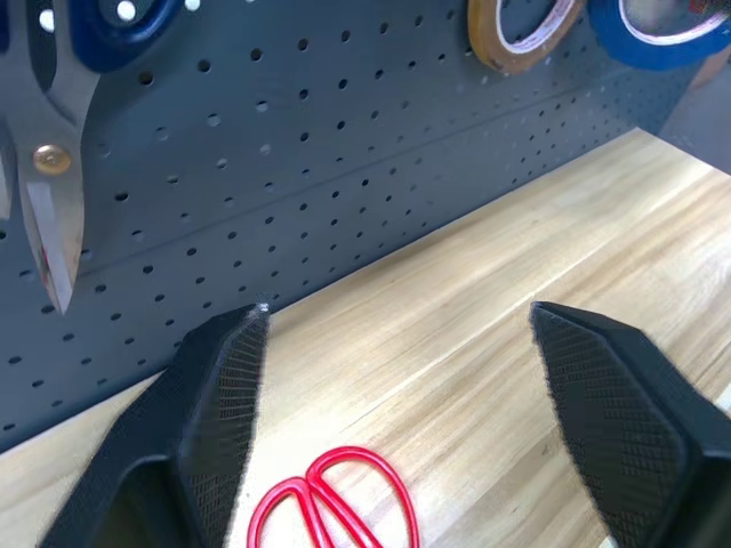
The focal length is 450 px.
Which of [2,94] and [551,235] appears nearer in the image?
[2,94]

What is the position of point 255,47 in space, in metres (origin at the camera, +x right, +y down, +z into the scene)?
(-0.047, -0.097, 0.188)

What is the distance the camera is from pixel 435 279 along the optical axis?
354 millimetres

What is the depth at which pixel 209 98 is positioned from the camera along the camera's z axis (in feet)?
0.625

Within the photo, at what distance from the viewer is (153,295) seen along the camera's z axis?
248 millimetres

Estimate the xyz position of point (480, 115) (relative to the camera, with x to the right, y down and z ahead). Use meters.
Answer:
(0.082, -0.115, 0.321)

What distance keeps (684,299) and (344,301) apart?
0.282 metres

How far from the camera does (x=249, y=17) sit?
0.584 feet

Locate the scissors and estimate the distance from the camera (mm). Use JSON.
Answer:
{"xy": [331, 507], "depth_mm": 240}

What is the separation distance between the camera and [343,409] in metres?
0.282

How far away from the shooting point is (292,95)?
8.50 inches

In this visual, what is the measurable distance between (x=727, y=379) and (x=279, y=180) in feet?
1.128

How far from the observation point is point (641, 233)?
0.416 metres

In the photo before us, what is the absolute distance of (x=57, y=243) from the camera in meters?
0.159

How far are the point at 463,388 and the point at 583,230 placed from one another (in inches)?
8.29

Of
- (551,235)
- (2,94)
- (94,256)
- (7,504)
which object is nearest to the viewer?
(2,94)

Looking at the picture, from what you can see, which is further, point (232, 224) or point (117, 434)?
point (232, 224)

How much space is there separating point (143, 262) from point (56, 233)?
0.241 feet
